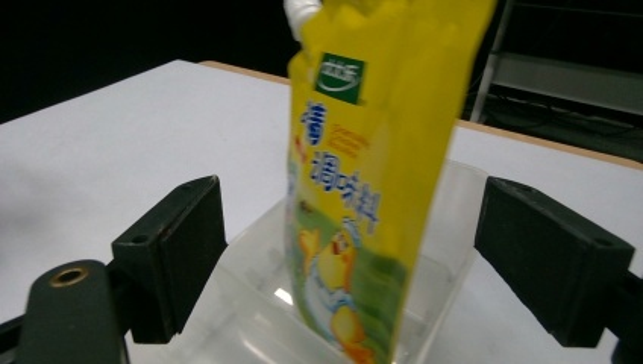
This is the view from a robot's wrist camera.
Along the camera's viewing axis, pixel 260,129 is 45.3 centimetres out.
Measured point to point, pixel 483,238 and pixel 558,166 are 34.5 centimetres apart.
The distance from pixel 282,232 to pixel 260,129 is 22.0 centimetres.
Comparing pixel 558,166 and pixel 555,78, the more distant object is pixel 555,78.
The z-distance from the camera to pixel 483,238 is 9.6 centimetres.
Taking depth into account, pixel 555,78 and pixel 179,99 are 147.9 centimetres apart.
